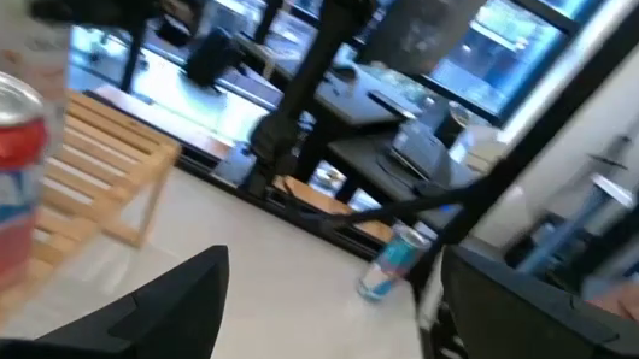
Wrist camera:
How far off is the spot at (264, 268) from whoever took this picture?
Answer:
approx. 610mm
Answer this for the image: the spot at (398, 4) closer to the camera than the spot at (343, 349)? True or false?
Answer:
false
Work out how far the spot at (435, 94) is from the camera's viewpoint.
Answer:
approx. 3595mm
Please identify which of the spot at (406, 180) and the spot at (411, 307) is nearest the camera.
Answer:
the spot at (411, 307)
How far back from the lens is the spot at (625, 31)?
Answer:
approx. 527mm
The spot at (264, 268) is how far from the spot at (343, 349)?
Answer:
approx. 170mm
